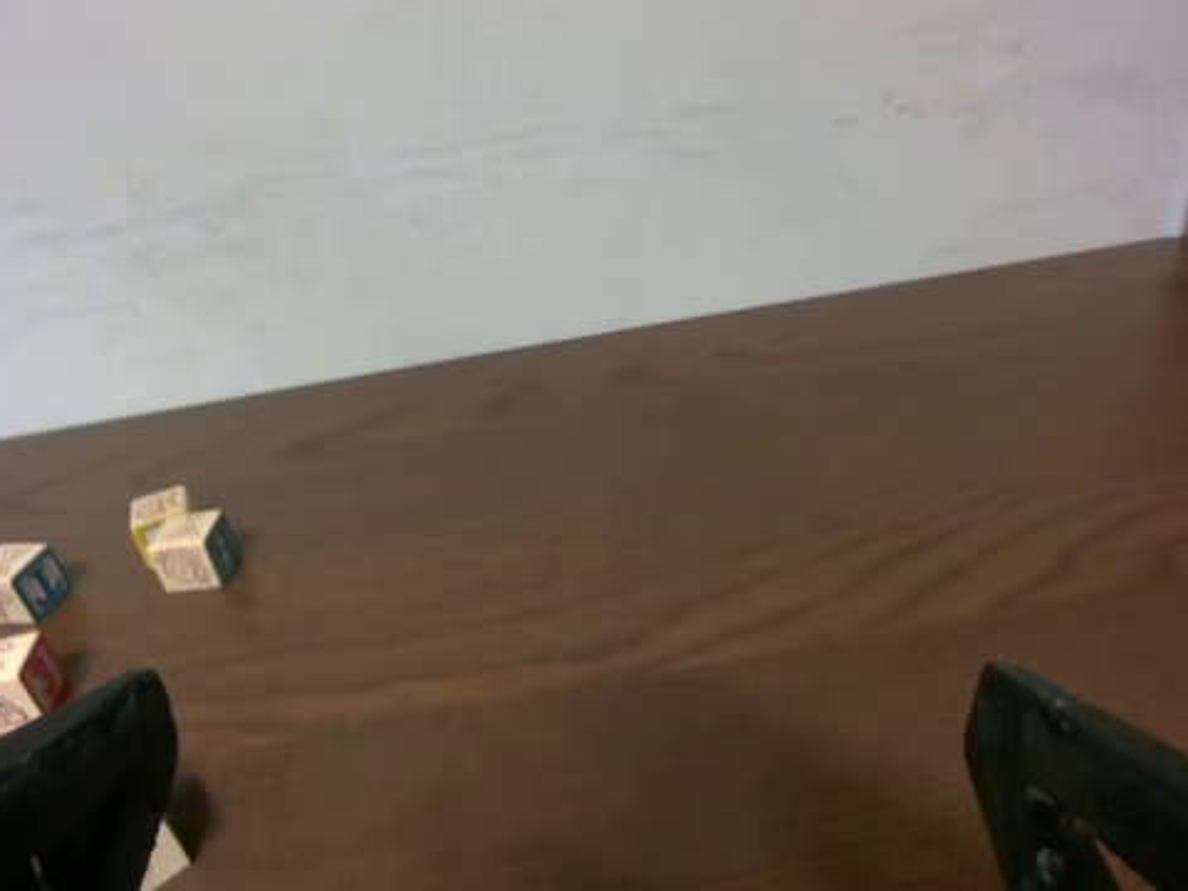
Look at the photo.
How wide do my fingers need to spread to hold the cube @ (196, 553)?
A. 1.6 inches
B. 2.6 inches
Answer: A.
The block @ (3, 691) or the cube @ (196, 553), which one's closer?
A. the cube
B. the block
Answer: B.
